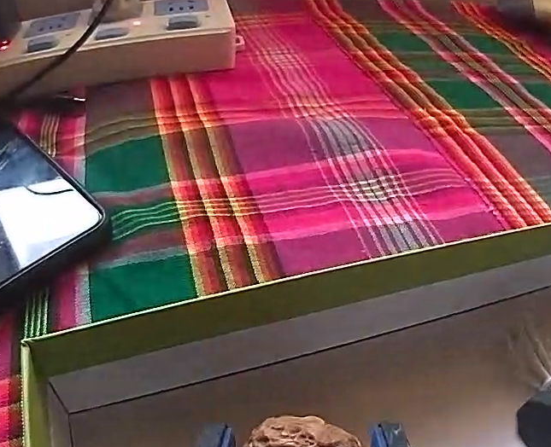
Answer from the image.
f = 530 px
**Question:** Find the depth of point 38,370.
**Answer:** The camera is 11.6 centimeters from point 38,370.

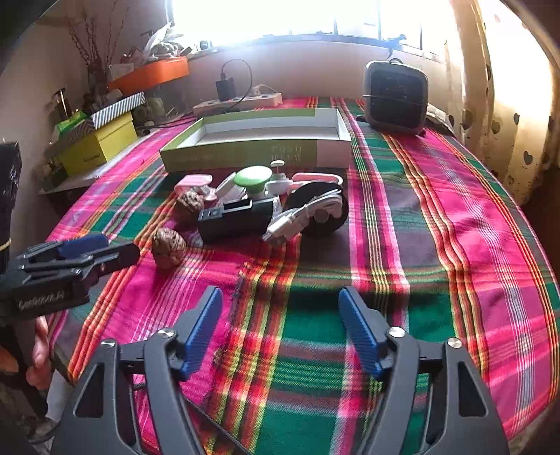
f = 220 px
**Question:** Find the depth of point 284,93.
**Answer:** The camera is 58.5 centimeters from point 284,93.

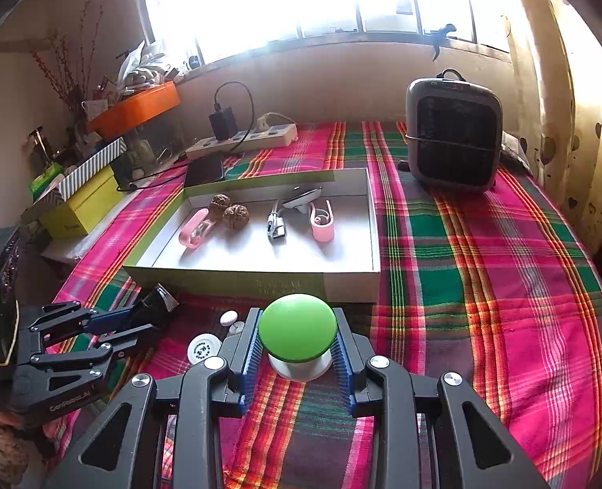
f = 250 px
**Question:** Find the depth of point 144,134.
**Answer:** The camera is 49.4 centimeters from point 144,134.

